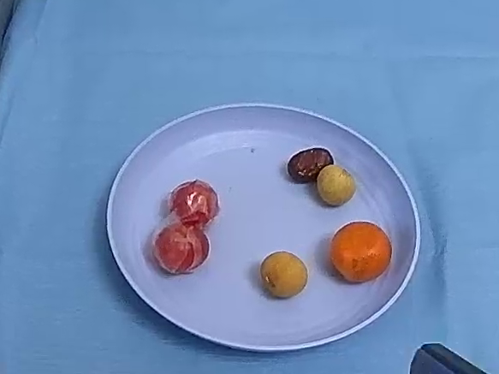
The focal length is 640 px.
Which one is more in the foreground, the orange or the blue sheet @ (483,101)? -> Of the blue sheet and the orange, the one nearer the lens is the orange.
What's the actual width across the plate? No need to be exact. -> The real width of the plate is roughly 20 centimetres.
In the real world, how wide is the orange? No need to be exact. -> The breadth of the orange is about 4 centimetres.
Work out how far the orange @ (360,252) is from the plate @ (175,307). No need to be exact. -> Taking depth into account, the orange and the plate are 11 centimetres apart.
